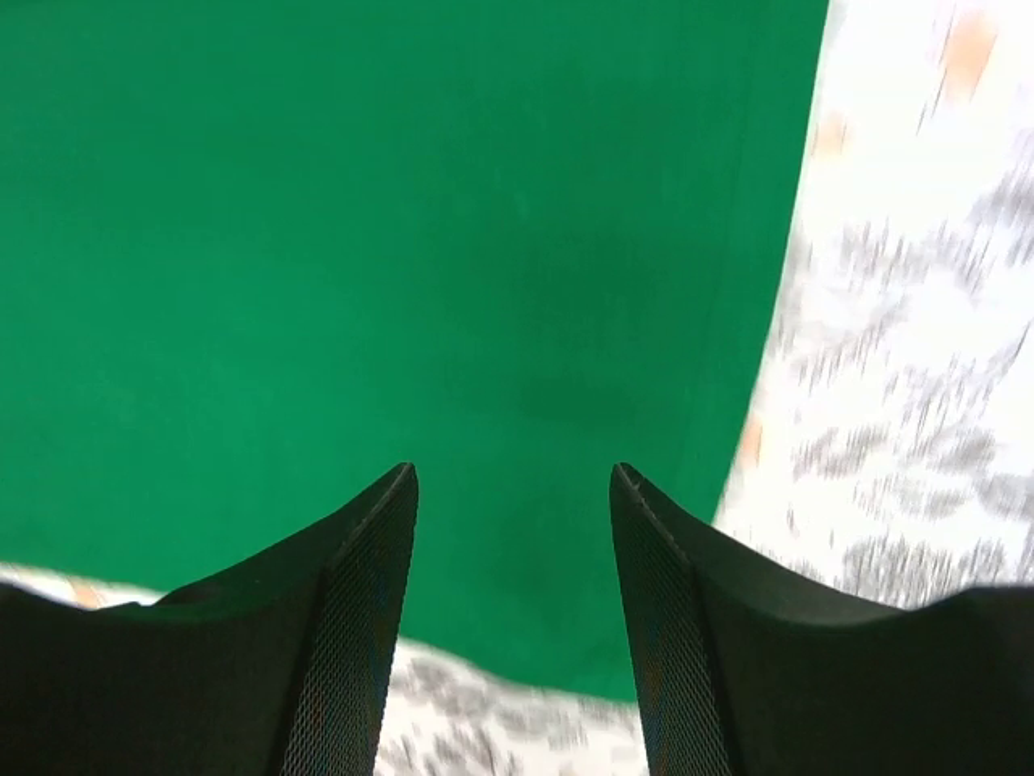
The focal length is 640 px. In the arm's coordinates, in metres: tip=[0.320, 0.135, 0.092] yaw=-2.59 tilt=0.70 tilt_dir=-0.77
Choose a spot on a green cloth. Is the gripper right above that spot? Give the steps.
Green cloth: at (320, 241)
Where the gripper would land: (560, 405)
Offset right in the picture ≈ -0.088 m
Offset up in the picture ≈ 0.057 m
Picture right, in the arm's axes = (cos(yaw), sin(yaw)) = (cos(-2.59), sin(-2.59)) = (-0.852, -0.524)
Picture up, in the arm's axes = (-sin(yaw), cos(yaw)) = (0.524, -0.852)
Move = offset right × picture right + offset up × picture up = -0.088 × (-0.852, -0.524) + 0.057 × (0.524, -0.852) = (0.105, -0.002) m
Target = tip + move = (0.320, 0.135) + (0.105, -0.002) = (0.425, 0.133) m
Length of the move = √(0.105² + (-0.002)²) = 0.105 m
Lined up (within 0.02 m)? 0.105 ≥ 0.02, so no
